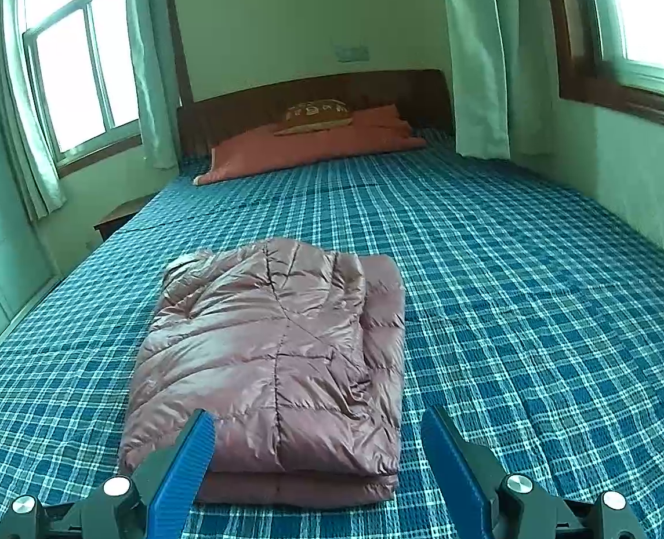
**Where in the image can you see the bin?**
not found

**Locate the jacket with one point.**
<274, 364>

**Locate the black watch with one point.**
can't see any black watch

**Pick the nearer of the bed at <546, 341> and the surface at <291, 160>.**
the bed at <546, 341>

